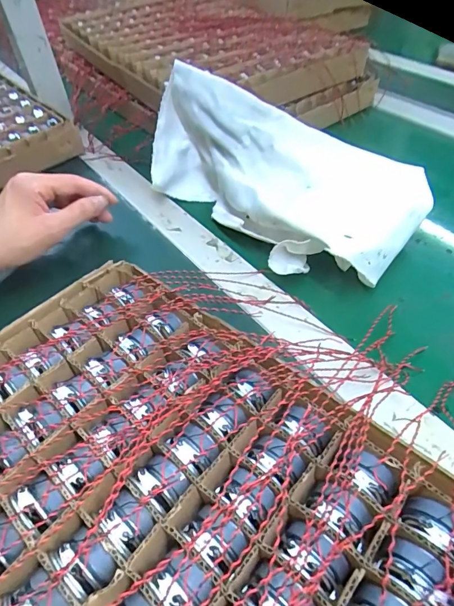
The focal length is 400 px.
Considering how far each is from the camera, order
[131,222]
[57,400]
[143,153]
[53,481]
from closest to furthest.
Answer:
1. [53,481]
2. [57,400]
3. [131,222]
4. [143,153]

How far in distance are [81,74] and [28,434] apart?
0.637 meters

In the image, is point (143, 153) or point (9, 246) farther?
point (143, 153)

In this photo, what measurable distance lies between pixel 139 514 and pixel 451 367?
0.799 ft

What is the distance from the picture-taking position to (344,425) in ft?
0.778

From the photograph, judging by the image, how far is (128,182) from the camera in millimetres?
512

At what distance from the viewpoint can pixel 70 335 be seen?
29.3 cm

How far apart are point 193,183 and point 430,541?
39.5 cm

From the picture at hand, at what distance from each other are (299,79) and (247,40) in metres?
0.122

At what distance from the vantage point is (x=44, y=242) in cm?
37.2

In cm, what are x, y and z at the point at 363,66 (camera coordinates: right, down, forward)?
(18.1, -31.3, 53.4)

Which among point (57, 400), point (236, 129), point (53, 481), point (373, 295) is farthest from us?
point (236, 129)

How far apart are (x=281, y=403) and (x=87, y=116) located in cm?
55.9

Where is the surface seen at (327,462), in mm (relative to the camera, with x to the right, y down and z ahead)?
(56, 89, 225)

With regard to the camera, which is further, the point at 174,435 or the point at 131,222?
the point at 131,222

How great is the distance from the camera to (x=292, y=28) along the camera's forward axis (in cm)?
56.9

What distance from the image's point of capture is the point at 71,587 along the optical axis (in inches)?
7.73

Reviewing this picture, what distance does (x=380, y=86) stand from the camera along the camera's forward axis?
0.581m

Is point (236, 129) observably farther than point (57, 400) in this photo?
Yes

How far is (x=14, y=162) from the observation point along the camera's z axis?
47.8 cm

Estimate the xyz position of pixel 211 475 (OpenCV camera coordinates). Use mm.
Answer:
(-9, 96, 225)

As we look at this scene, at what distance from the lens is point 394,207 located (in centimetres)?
36.8

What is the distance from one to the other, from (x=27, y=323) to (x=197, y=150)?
10.48 inches
